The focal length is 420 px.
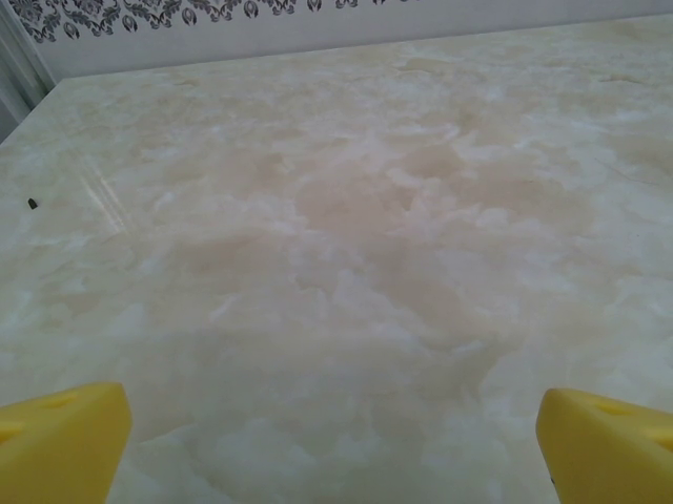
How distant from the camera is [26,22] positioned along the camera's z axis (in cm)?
40.8

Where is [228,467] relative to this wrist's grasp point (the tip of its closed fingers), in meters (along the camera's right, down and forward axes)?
(-0.040, 0.048, 0.066)

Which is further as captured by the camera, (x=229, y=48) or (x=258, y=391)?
(x=229, y=48)

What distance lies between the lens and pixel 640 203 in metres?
0.23

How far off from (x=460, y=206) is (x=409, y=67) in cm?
19.1

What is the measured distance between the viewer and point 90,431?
81 millimetres

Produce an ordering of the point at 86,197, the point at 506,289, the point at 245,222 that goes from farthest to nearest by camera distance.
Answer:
the point at 86,197
the point at 245,222
the point at 506,289

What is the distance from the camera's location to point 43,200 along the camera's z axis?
0.29 m

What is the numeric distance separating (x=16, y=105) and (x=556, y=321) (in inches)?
20.11

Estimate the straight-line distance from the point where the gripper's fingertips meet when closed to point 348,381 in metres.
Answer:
0.09

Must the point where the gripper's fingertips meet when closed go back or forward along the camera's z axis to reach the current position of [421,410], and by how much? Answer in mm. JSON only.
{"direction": "forward", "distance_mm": 72}

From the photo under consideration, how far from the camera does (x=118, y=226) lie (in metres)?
0.27

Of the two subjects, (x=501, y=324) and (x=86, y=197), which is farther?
(x=86, y=197)

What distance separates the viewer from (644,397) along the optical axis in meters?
0.16

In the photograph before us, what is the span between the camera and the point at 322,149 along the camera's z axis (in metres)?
0.30

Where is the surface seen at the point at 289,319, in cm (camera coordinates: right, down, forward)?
(-2.0, 3.1, 20.3)

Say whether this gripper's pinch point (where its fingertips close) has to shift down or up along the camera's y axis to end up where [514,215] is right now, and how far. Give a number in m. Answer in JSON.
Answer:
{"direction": "up", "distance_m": 0.057}

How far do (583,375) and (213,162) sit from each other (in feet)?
0.85

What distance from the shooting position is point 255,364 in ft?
0.62

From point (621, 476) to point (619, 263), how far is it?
0.17 metres

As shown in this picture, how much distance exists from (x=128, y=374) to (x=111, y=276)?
69 mm

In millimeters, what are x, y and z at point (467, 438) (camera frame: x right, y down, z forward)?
(53, 70, 157)

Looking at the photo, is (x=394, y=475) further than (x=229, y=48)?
No

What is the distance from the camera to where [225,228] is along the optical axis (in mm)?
252

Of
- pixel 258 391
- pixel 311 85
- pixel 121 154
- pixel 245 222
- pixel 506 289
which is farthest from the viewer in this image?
pixel 311 85

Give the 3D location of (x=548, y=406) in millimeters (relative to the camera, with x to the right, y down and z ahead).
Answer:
(48, 33, 89)

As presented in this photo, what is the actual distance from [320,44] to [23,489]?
0.44 meters
